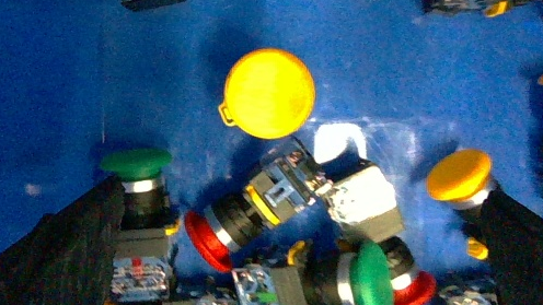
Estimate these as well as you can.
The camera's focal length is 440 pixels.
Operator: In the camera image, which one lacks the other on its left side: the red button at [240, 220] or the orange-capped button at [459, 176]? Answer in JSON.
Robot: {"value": "the red button"}
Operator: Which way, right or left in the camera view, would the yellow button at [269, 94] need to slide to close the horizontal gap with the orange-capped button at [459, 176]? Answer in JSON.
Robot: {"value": "right"}
